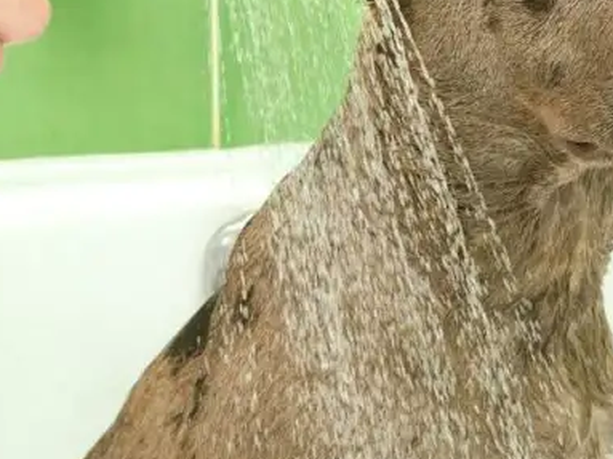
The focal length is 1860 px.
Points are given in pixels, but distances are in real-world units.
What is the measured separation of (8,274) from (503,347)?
922mm

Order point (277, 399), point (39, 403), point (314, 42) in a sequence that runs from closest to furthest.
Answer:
1. point (277, 399)
2. point (314, 42)
3. point (39, 403)

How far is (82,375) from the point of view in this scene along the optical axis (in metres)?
2.19

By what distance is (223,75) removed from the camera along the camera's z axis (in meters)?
2.50

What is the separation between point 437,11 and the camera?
147cm

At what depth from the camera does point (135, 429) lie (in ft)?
4.73

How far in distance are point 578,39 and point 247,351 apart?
1.11 ft

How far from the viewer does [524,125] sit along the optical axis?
1431 mm

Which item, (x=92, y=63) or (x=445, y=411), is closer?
(x=445, y=411)

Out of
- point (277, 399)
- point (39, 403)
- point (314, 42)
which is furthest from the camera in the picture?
point (39, 403)

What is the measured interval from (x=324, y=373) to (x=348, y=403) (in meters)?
0.03

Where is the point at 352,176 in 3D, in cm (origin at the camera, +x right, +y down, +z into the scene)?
(4, -4, 144)

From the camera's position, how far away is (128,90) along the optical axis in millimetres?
2468

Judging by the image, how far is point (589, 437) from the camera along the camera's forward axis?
1402 mm

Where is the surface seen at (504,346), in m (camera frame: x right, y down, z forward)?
(0.15, 0.09, 1.41)

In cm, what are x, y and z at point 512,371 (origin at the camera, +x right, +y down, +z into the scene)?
(16, 11, 141)

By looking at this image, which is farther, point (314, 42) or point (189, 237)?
point (189, 237)

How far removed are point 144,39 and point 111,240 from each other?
342 mm

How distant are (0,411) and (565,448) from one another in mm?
927

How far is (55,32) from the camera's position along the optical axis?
2425 millimetres

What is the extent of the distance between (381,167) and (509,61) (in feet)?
0.42

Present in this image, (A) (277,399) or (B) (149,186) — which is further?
(B) (149,186)

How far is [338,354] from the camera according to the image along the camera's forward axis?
1.38 metres
